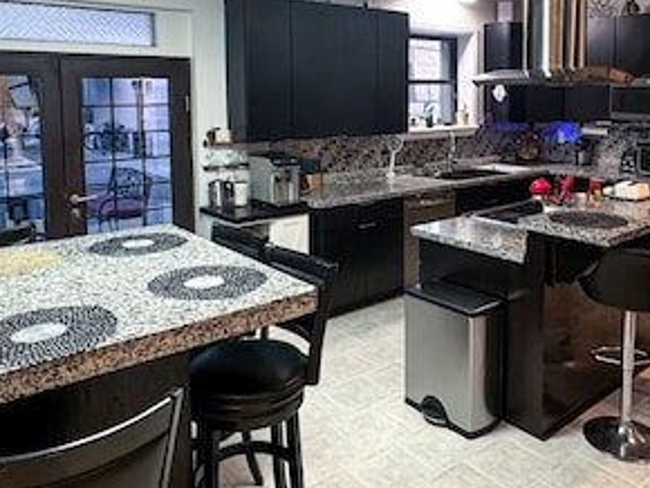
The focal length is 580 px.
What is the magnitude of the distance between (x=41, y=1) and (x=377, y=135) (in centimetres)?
288

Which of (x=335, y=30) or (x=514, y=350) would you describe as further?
(x=335, y=30)

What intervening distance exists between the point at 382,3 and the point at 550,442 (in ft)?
12.7

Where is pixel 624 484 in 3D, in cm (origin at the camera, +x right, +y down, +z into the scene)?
(127, 97, 257)

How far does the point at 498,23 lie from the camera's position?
5693 mm

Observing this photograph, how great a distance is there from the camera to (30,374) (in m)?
1.38

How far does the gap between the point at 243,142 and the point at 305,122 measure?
1.68ft

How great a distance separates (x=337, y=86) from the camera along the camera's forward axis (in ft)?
14.9

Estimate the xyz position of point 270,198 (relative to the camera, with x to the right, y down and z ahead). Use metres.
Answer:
(-0.39, -0.38, 4.28)

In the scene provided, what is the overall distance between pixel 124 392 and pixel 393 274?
3.17m

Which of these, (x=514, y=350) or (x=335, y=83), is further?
(x=335, y=83)

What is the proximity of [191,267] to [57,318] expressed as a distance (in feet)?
1.64

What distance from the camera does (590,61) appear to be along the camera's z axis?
5283mm

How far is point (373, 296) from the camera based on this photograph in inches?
183

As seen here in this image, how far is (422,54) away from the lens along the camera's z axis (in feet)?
18.8

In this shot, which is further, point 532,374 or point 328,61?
point 328,61

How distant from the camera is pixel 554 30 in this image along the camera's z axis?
330 centimetres

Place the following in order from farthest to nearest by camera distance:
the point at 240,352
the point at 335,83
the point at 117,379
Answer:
the point at 335,83 > the point at 240,352 > the point at 117,379

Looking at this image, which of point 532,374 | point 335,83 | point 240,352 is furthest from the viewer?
point 335,83

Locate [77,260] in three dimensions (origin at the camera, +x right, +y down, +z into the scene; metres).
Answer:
(-0.89, 0.03, 2.19)

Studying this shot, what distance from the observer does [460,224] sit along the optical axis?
10.2 ft

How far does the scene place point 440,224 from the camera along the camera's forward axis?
3124mm

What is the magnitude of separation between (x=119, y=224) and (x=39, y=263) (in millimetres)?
1940
